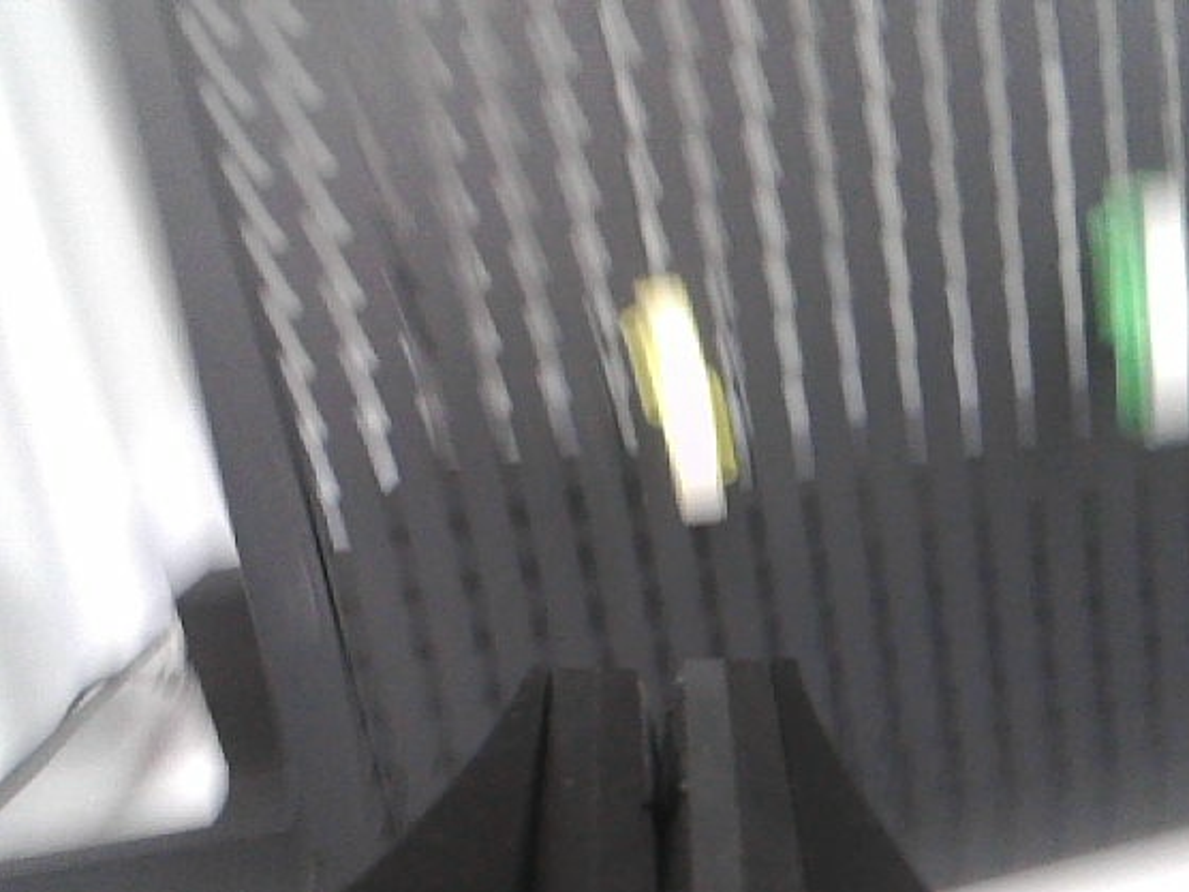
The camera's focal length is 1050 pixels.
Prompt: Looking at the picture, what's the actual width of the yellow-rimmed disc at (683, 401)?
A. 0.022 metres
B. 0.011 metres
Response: A. 0.022 metres

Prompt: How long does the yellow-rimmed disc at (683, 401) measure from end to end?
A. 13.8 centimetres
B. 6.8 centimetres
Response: B. 6.8 centimetres

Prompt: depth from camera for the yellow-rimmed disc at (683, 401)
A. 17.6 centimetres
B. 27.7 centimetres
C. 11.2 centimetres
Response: B. 27.7 centimetres

